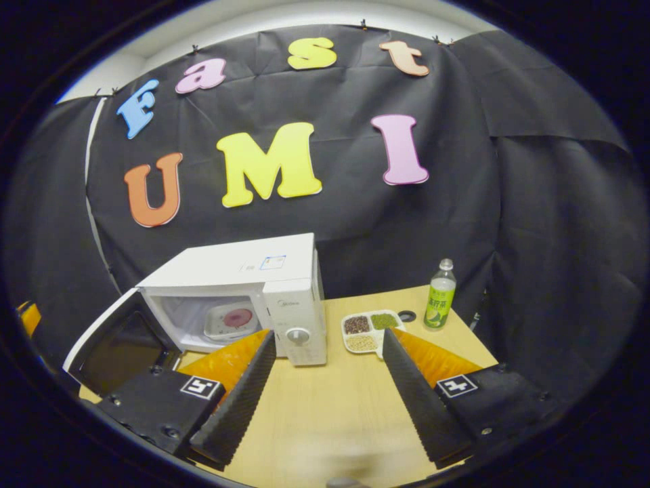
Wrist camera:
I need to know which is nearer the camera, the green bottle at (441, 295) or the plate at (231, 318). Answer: In this photo, of the green bottle at (441, 295) and the plate at (231, 318), the one closer to the camera is the green bottle.
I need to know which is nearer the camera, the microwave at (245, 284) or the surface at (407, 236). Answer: In this photo, of the microwave at (245, 284) and the surface at (407, 236), the one closer to the camera is the microwave at (245, 284).
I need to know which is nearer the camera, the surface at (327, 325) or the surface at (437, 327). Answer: In this photo, of the surface at (327, 325) and the surface at (437, 327), the one closer to the camera is the surface at (437, 327).
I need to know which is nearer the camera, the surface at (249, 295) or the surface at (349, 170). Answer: In this photo, of the surface at (249, 295) and the surface at (349, 170), the one closer to the camera is the surface at (249, 295).
